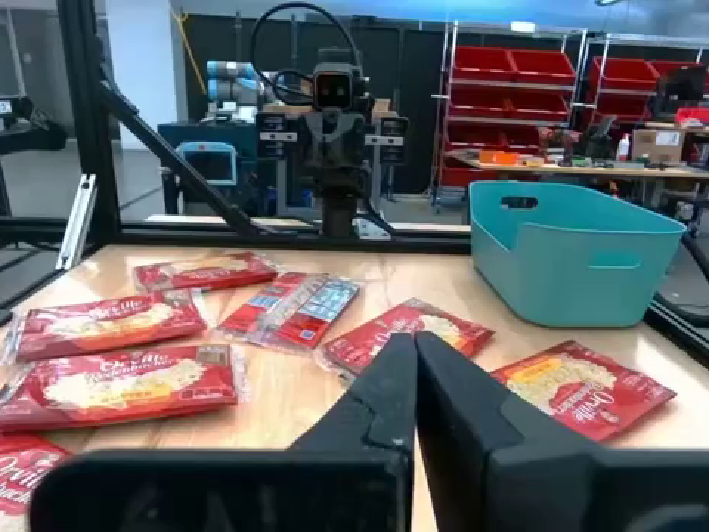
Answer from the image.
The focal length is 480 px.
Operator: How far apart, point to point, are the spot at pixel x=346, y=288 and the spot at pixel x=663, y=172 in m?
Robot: About 3.16 m
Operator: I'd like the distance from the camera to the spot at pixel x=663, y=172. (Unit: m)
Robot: About 2.97 m
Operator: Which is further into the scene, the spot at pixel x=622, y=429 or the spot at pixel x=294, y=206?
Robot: The spot at pixel x=294, y=206
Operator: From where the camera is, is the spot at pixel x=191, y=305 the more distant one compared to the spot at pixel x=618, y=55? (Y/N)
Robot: N
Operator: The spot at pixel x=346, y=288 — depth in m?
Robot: About 0.58 m
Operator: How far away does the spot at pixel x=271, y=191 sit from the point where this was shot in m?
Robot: About 3.15 m
